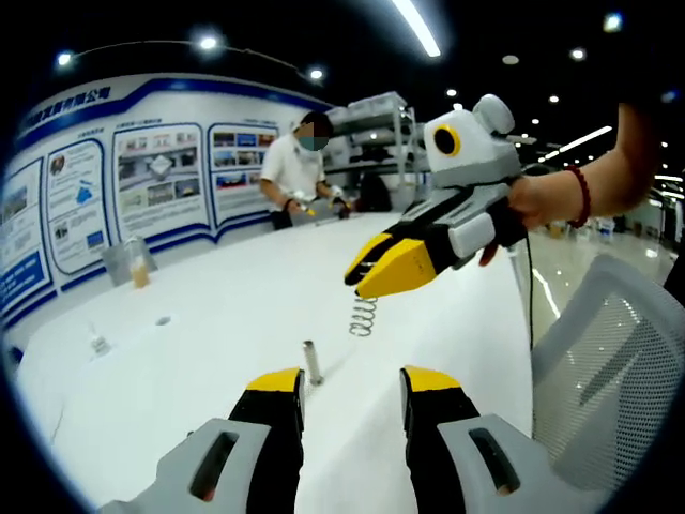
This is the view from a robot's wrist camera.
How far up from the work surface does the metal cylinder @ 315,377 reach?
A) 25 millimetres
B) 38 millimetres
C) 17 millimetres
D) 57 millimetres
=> D
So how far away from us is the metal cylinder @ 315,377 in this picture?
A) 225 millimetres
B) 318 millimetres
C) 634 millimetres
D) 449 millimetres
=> A
